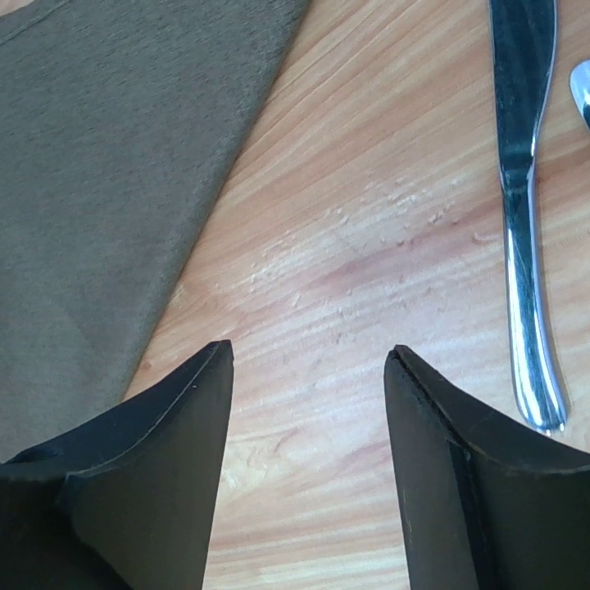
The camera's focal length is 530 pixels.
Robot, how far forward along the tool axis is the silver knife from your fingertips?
115mm
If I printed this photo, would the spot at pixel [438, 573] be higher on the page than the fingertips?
No
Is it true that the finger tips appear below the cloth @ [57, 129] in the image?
Yes
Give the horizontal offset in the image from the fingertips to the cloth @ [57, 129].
156mm to the left
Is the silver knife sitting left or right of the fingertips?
Right
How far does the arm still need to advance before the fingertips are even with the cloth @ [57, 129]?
205mm
